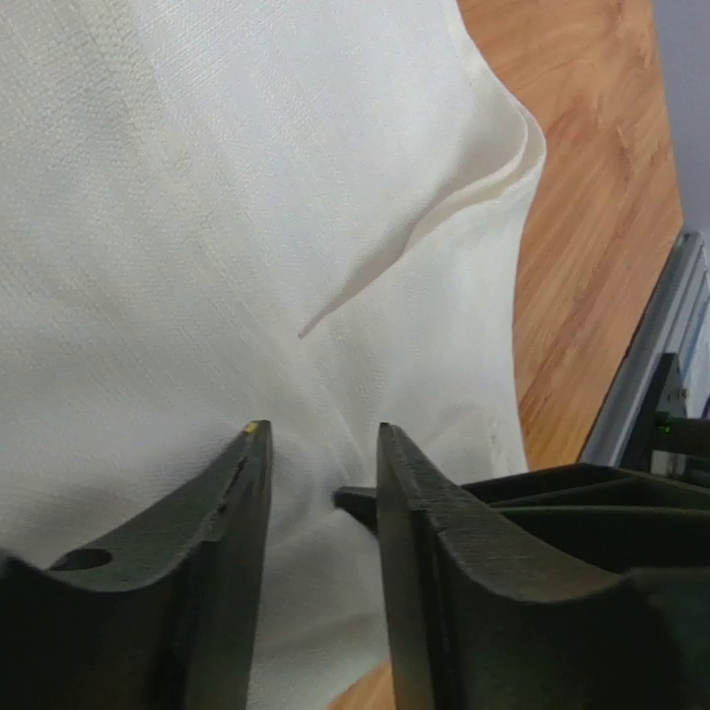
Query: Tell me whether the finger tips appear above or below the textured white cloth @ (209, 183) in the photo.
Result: below
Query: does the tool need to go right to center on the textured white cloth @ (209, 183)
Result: nope
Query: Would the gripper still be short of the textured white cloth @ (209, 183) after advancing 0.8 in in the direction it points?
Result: yep
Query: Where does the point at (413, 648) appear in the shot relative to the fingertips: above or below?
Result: below
